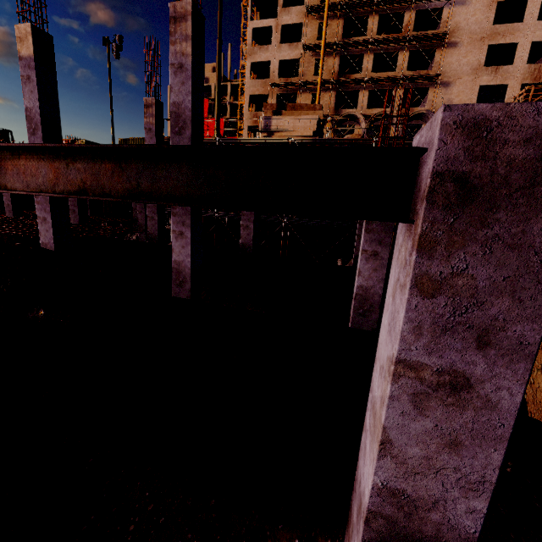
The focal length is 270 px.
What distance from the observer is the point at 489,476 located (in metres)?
1.46

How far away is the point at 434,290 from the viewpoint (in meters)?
1.35

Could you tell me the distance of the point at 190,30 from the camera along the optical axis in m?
6.29

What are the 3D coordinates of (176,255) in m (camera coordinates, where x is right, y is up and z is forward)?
(-2.64, 0.44, 7.57)

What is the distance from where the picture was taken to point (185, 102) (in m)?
6.65

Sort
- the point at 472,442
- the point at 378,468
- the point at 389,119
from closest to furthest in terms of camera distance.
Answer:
the point at 472,442 → the point at 378,468 → the point at 389,119

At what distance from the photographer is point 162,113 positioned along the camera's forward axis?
12.7m

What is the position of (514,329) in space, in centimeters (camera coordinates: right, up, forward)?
(116, -28, 129)

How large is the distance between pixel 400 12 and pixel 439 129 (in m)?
44.8

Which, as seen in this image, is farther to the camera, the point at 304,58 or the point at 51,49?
the point at 304,58

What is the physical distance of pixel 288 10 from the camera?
114 feet

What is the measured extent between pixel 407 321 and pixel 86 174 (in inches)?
98.5

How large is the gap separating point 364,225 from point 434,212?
5.04m

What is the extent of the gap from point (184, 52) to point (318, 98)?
3243 centimetres

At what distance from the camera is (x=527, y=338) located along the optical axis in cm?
128

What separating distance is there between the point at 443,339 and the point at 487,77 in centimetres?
4357

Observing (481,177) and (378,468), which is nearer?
(481,177)

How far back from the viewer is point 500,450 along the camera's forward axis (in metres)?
1.42

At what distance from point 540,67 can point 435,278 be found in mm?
45336

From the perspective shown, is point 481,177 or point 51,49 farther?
point 51,49

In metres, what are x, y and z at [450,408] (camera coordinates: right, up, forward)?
(0.96, -0.73, 1.44)

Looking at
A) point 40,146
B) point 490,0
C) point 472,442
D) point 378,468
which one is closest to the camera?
point 472,442

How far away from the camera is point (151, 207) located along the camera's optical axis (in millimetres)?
13273
